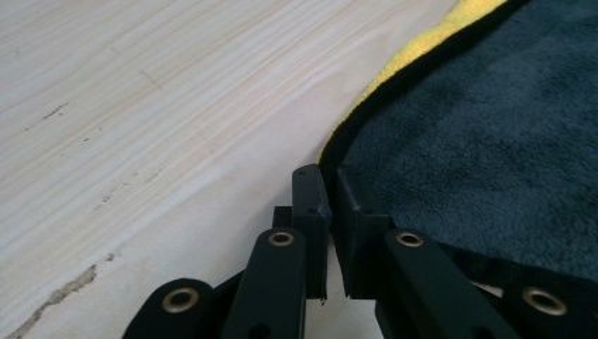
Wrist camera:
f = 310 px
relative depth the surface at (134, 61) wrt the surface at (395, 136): 0.039 m
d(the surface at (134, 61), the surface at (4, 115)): 0.065 m
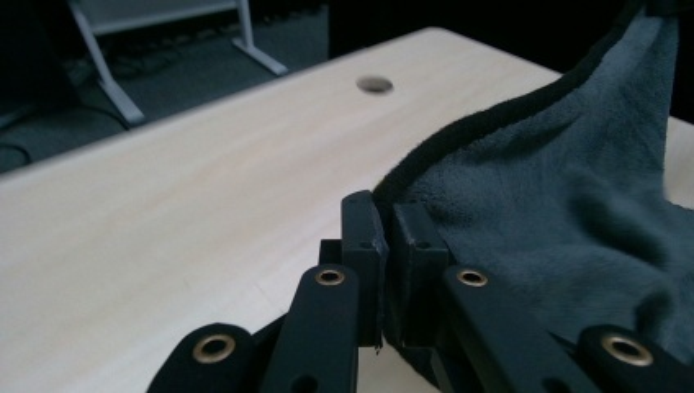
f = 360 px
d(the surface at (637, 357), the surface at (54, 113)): 2.095 m
